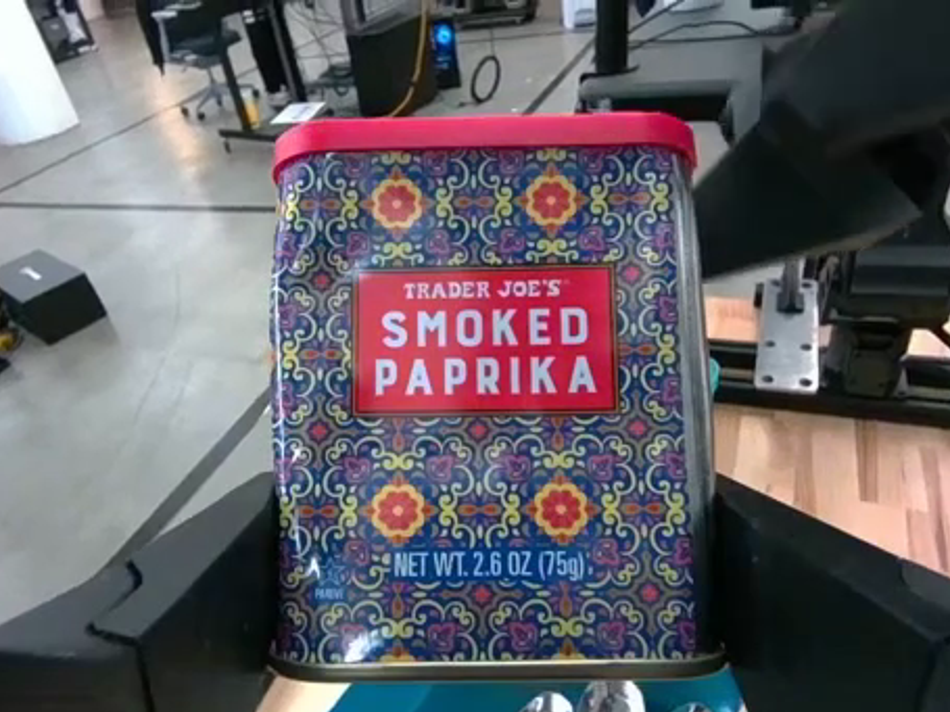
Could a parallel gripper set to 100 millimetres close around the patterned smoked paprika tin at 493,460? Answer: Yes
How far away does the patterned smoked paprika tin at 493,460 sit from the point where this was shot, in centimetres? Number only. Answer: 9.0
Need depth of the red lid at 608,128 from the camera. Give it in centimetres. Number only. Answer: 9.4
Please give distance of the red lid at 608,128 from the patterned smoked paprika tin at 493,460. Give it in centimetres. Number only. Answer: 4.9
